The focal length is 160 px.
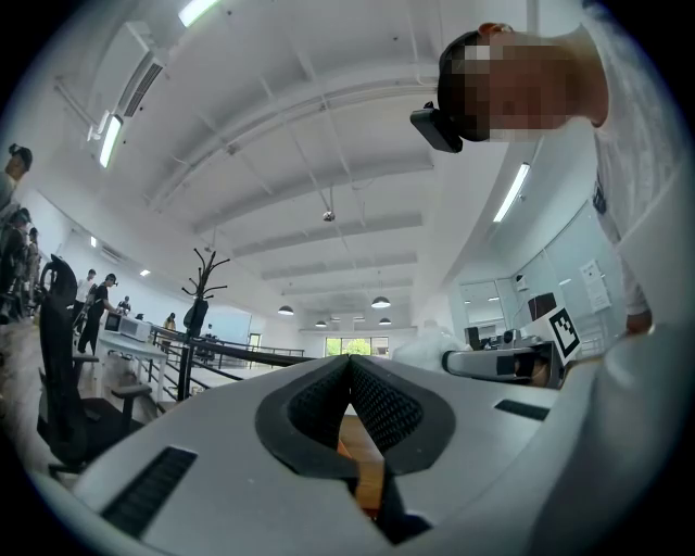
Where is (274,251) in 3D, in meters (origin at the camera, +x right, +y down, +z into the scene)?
(-2.561, -0.892, 5.319)

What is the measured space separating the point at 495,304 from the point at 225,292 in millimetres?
8969

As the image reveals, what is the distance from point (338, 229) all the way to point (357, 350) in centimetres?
618.4

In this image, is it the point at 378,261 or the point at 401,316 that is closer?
the point at 378,261

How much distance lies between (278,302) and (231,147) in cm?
697.9

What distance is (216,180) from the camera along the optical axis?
265.9 cm

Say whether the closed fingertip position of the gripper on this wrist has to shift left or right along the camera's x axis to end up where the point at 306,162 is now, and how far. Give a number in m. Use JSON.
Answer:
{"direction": "left", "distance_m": 0.597}

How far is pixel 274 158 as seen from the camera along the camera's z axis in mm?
2475

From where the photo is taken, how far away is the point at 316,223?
14.042 ft

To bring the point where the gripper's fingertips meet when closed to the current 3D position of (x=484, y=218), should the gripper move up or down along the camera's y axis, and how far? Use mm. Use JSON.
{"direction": "up", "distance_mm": 754}

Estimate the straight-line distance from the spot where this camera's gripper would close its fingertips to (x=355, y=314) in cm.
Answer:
830.9

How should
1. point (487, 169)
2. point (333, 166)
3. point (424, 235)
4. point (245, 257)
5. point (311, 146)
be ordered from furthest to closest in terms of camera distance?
point (245, 257), point (424, 235), point (333, 166), point (311, 146), point (487, 169)

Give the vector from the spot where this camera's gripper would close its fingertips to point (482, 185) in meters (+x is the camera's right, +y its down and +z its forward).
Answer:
(1.440, -1.055, 1.243)

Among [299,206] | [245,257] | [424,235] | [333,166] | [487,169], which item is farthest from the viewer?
[245,257]

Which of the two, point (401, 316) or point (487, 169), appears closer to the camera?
point (487, 169)

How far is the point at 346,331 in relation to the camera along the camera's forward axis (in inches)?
312.53

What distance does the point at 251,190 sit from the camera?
10.115 feet

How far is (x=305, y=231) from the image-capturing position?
14.899ft

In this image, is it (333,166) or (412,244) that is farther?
(412,244)

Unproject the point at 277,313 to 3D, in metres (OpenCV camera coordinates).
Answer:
(-3.593, 1.812, 7.794)

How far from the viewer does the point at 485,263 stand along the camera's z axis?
12.160 feet

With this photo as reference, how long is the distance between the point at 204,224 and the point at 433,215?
6104mm

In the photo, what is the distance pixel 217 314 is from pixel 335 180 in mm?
7849

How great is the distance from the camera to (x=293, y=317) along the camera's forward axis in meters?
8.399

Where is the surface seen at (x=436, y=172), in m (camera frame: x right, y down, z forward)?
(1.664, -2.018, 2.620)

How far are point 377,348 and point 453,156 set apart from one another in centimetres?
758.8

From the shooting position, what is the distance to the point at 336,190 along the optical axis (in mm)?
3279
